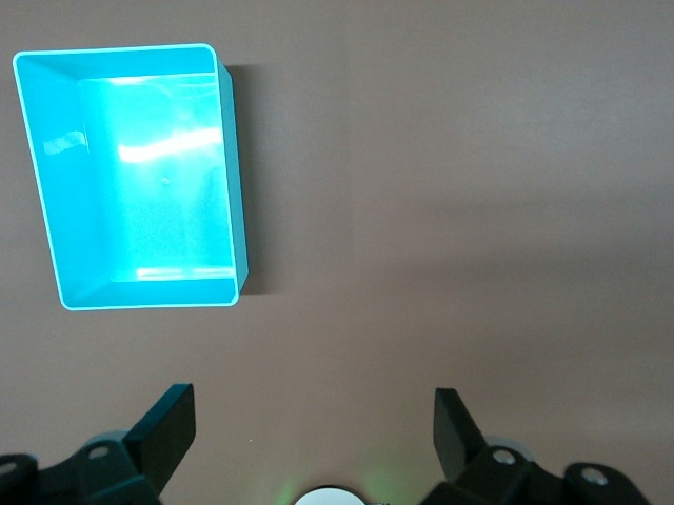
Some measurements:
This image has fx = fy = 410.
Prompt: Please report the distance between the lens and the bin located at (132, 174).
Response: Roughly 23.6 inches.

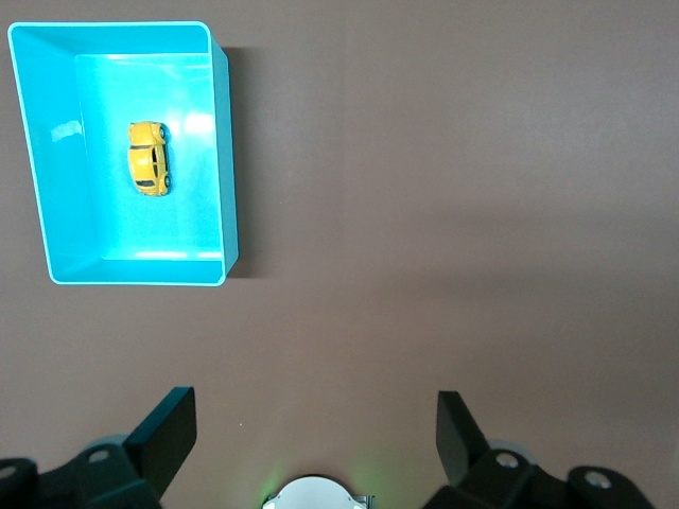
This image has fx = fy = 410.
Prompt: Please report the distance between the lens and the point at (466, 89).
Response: Roughly 22.7 inches.

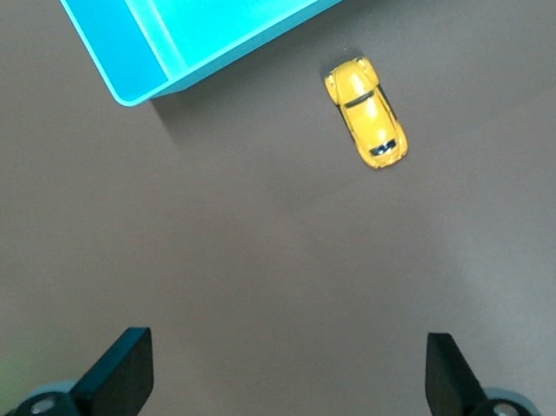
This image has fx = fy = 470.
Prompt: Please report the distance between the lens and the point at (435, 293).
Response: Roughly 19.0 inches.

